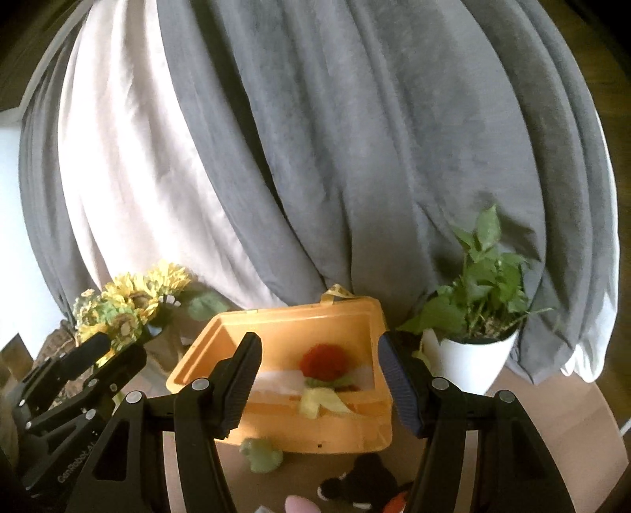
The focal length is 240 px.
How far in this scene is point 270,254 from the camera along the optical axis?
392 mm

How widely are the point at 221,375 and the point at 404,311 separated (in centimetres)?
36.1

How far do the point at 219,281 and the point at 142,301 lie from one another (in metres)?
0.156

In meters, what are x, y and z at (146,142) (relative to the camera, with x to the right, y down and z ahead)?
(-0.312, -0.233, 0.310)

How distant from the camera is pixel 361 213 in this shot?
0.303 meters

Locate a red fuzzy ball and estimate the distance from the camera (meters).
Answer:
(324, 358), 0.365 meters

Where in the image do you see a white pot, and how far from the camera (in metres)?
(469, 355), 0.222 metres

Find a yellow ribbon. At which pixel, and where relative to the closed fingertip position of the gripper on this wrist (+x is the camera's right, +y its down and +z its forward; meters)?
(319, 400), offset (-0.001, 0.086, 0.078)

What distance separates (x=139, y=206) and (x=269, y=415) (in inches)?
18.24

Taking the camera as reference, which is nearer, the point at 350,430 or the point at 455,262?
the point at 350,430

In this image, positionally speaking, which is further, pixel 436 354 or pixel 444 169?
pixel 444 169

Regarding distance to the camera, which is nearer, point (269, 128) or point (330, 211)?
point (269, 128)

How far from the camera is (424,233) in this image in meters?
0.394

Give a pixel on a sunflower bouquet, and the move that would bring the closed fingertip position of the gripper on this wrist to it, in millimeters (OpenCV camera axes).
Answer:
[126,307], offset (-300, 20, 156)

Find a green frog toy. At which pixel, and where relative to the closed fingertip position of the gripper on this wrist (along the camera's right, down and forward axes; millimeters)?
(262, 454), offset (-76, 205, 117)

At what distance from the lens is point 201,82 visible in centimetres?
24.7

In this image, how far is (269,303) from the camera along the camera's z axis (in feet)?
1.642

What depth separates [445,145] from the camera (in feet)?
0.877

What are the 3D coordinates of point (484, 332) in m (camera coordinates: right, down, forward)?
(0.211, 0.078, 0.251)

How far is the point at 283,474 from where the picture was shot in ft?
0.805

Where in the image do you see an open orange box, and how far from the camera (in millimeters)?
[276,430], 268 millimeters

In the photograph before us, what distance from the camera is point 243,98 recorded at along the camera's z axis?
0.293 m

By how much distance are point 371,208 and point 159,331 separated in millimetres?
395
